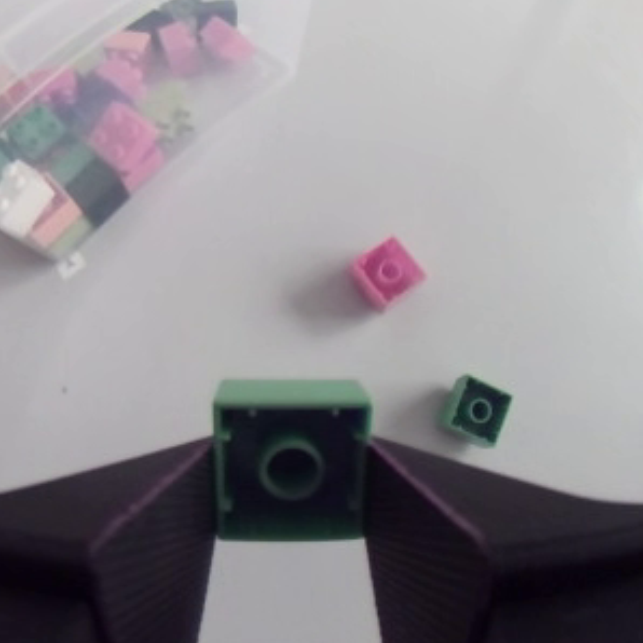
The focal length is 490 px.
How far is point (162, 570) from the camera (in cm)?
6.4
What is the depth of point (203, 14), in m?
0.21
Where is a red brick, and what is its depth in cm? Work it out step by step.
Location: (387, 270)
Edge pixels: (368, 251), (401, 294)
Size in pixels = sqrt((401 - 368)^2 + (294 - 251)^2) = 54 px
True size ≈ 3.1 cm
Depth = focal length * true size / size in pixels = 490 * 3.1 / 54 = 28.1 cm
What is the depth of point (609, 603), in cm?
3.8
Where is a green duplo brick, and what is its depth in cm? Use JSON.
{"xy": [294, 462], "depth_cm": 9.9}
